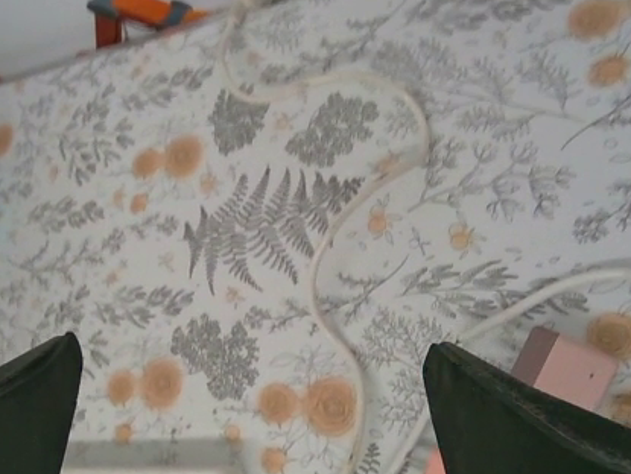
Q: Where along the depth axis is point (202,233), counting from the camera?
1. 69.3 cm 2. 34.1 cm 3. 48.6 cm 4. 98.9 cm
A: 3.
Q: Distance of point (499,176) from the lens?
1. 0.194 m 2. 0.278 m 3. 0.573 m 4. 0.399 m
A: 4.
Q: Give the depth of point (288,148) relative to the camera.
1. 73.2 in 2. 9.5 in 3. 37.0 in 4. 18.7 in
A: 4.
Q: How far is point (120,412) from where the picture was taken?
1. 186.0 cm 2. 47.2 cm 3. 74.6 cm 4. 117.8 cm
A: 2.
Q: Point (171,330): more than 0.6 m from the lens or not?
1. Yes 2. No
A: 2.
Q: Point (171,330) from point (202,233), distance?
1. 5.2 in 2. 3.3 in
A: 2.
